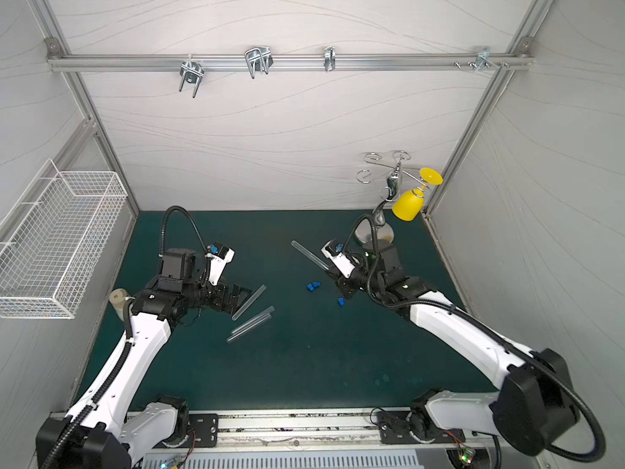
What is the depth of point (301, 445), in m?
0.74
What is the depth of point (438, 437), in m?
0.69
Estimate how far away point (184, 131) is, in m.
1.01
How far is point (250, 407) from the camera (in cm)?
78.2
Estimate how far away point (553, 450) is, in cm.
44.1
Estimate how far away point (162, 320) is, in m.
0.52
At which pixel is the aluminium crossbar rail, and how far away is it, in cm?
(446, 61), 83.0 cm
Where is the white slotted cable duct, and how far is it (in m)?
(303, 462), 0.714 m
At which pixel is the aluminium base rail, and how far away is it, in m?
(239, 431), 0.760 m
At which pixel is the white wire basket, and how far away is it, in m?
(52, 240), 0.727 m
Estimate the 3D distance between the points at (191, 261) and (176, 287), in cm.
6.1
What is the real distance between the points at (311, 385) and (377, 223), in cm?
59.0
